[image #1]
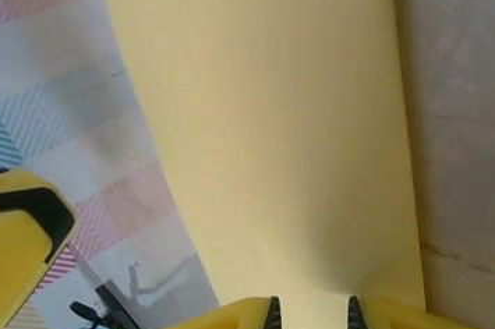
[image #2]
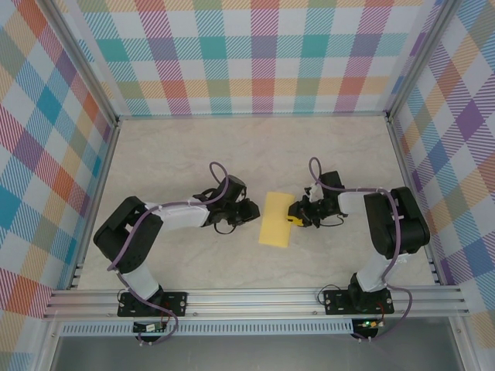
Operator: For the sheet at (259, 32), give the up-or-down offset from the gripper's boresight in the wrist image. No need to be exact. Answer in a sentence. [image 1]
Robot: The TCP, moving up or down in the tool frame to center on the sheet at (259, 32), needs to go 5 cm up.
